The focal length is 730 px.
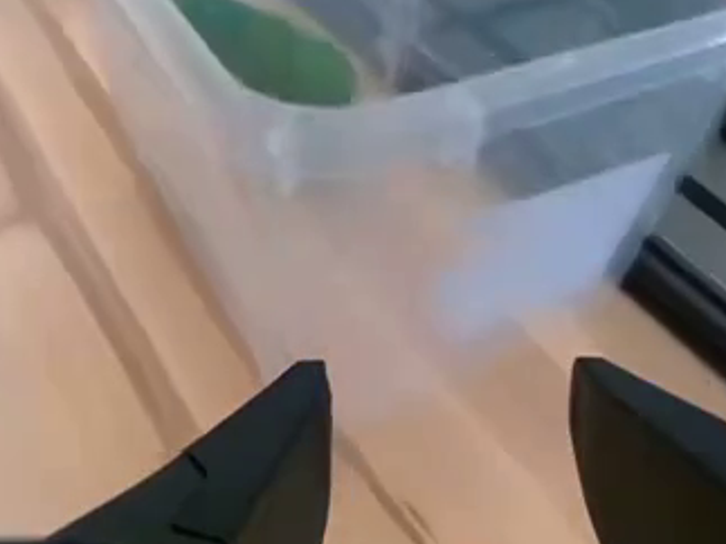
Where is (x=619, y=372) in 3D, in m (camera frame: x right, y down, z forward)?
(0.035, 0.014, 0.099)

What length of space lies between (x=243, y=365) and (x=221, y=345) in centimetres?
1.4

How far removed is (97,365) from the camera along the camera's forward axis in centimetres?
28.5

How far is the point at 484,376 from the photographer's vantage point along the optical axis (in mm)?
291

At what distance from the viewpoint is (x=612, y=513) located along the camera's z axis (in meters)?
0.090

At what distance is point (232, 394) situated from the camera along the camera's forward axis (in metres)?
0.279

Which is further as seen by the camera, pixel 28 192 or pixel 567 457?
pixel 28 192

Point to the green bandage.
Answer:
(266, 41)

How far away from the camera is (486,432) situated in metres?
0.274

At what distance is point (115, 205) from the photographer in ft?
1.139

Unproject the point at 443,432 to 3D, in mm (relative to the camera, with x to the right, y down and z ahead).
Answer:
(30, 60, 273)

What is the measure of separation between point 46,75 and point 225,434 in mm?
396

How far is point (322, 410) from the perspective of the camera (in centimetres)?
9.0

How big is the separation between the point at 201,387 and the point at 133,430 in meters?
0.029

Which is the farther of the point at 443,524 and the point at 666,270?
the point at 666,270

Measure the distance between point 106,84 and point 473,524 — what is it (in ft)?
1.025

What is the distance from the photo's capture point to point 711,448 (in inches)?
2.93

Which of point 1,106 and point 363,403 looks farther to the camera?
point 1,106
